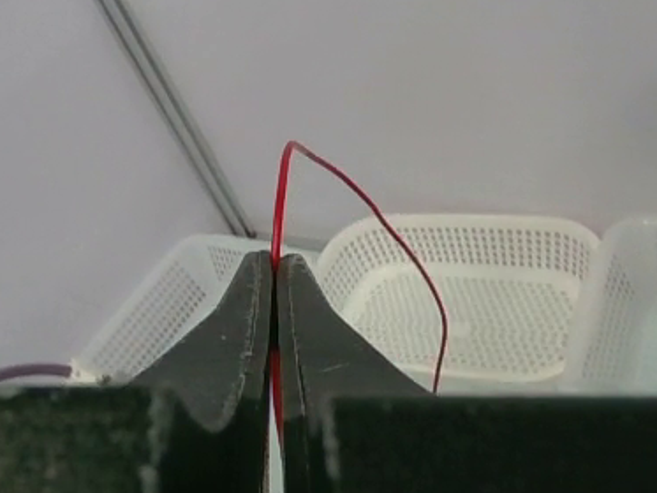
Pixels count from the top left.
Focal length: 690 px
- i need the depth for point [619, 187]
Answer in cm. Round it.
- Estimated at 78cm.
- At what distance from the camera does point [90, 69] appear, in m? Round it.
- The depth is 0.92m.
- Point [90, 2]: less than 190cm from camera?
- yes
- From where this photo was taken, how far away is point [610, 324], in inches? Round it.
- Estimated at 29in.
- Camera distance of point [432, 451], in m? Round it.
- It's 0.03m away.
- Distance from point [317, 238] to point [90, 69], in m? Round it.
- About 0.44m, straight-line.
